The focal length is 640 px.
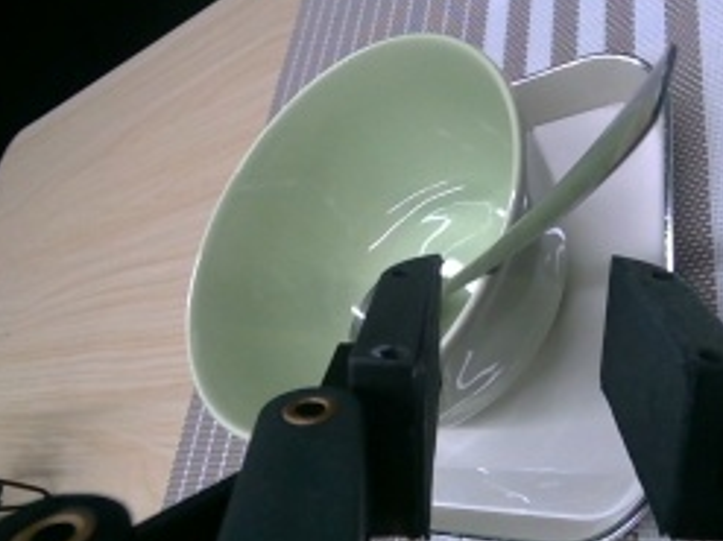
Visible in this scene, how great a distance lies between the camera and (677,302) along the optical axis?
81 millimetres

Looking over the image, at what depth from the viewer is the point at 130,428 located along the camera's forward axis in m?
0.349

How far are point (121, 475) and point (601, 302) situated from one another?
259 millimetres

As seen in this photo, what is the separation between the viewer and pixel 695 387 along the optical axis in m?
0.067

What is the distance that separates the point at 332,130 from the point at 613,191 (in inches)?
3.75

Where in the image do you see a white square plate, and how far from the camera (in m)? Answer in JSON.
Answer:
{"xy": [560, 472], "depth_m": 0.172}

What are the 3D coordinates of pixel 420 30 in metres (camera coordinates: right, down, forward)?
(0.029, -0.119, 0.311)

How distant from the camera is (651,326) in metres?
0.078

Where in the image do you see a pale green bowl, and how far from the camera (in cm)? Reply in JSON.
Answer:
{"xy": [341, 200], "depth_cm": 22.9}

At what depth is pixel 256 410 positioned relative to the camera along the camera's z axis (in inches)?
7.15

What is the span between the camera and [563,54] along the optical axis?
0.779 feet

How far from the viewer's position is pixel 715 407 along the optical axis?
0.220 ft

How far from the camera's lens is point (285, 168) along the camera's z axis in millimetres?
224

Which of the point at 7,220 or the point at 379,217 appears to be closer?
the point at 379,217

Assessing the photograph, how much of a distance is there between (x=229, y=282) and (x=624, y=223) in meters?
0.129

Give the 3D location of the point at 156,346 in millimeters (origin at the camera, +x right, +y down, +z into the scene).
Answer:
(-108, 41, 364)

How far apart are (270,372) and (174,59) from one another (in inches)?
15.80

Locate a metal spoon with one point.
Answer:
[598, 165]

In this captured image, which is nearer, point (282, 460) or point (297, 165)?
point (282, 460)

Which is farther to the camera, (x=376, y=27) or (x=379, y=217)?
(x=376, y=27)
